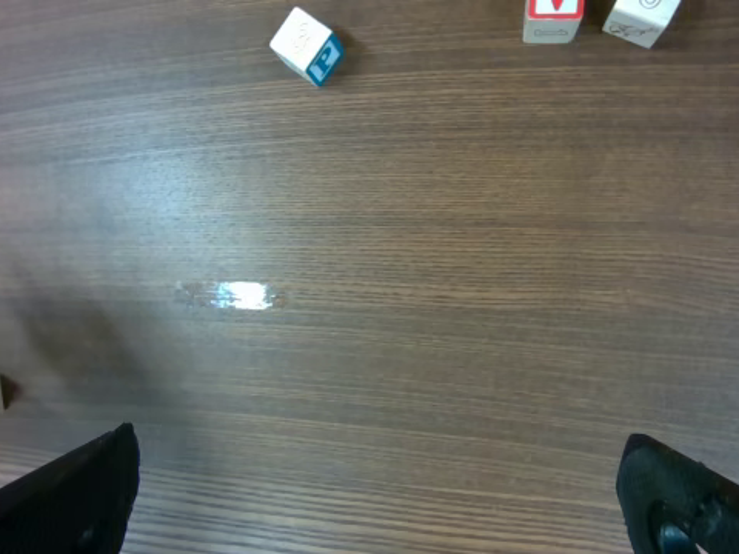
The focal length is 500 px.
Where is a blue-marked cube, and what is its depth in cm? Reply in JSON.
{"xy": [307, 45], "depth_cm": 31.0}
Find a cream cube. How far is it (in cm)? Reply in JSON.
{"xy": [641, 28], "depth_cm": 28.3}
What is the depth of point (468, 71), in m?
0.320
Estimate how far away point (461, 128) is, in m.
0.321
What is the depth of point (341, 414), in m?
0.337
